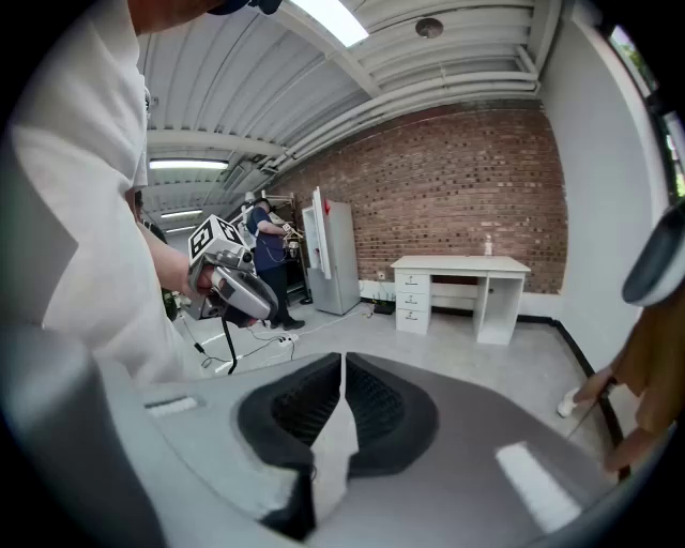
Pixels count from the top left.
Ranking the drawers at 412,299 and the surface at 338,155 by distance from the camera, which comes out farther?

the surface at 338,155

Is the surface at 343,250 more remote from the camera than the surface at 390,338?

yes

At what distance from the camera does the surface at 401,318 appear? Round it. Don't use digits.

one hundred sixty-nine centimetres

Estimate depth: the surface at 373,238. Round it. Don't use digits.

two hundred thirty-eight centimetres

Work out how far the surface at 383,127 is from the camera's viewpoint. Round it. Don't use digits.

one hundred seventy-eight centimetres

